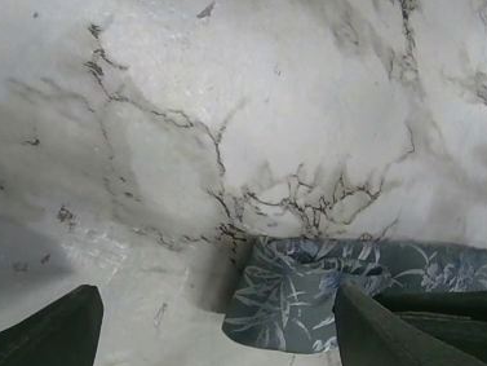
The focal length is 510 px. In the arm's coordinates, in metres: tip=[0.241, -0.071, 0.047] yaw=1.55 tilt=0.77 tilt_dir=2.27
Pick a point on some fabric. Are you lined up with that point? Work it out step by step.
Fabric: pixel (280, 309)
Spot straight below the gripper: (159, 254)
Gap right in the image ≈ 0.034 m
Gap up in the image ≈ -0.022 m
Image right, in the arm's axes = (cos(yaw), sin(yaw)) = (cos(1.55), sin(1.55)) = (0.021, 1.000)
Image up, in the arm's axes = (-sin(yaw), cos(yaw)) = (-1.000, 0.021)
Move = gap right · image right + gap up · image up = 0.034 · (0.021, 1.000) + (-0.022) · (-1.000, 0.021) = (0.023, 0.034) m
New position = tip + move = (0.241, -0.071) + (0.023, 0.034) = (0.264, -0.037) m
Length of the move = √(0.023² + 0.034²) = 0.041 m
Lined up (within 0.02 m)? 0.041 ≥ 0.02, so no
